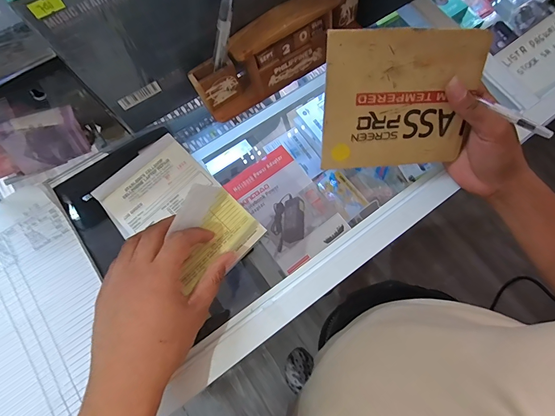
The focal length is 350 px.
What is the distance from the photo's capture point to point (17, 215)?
0.41 m

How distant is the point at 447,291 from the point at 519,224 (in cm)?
115.1

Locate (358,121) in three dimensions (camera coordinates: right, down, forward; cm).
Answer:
(8.1, -8.5, 33.4)

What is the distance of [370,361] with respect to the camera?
1.078ft

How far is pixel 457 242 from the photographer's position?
4.660 feet

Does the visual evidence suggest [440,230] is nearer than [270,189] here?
No

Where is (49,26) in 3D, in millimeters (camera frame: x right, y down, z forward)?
(-174, -141, 278)

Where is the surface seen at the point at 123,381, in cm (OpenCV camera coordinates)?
(-11.2, 12.7, 28.7)

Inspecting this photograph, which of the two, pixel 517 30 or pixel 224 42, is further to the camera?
pixel 517 30

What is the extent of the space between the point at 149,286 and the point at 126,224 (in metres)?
0.13

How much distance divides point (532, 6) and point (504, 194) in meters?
0.63

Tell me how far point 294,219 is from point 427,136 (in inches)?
11.72

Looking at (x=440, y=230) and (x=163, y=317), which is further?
(x=440, y=230)

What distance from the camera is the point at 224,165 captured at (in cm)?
79.6

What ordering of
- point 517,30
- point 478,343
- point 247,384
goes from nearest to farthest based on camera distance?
1. point 478,343
2. point 517,30
3. point 247,384

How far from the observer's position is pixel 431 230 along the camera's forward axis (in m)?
1.45

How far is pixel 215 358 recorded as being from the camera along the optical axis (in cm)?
36.2

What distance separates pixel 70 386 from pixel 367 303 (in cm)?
36.2

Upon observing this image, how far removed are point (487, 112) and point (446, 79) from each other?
0.166ft

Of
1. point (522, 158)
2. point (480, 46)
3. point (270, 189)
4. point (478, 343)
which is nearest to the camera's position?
point (478, 343)

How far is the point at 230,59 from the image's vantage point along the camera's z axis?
1.250 ft

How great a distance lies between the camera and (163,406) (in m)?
0.34

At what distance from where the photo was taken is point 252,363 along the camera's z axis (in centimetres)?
137.7
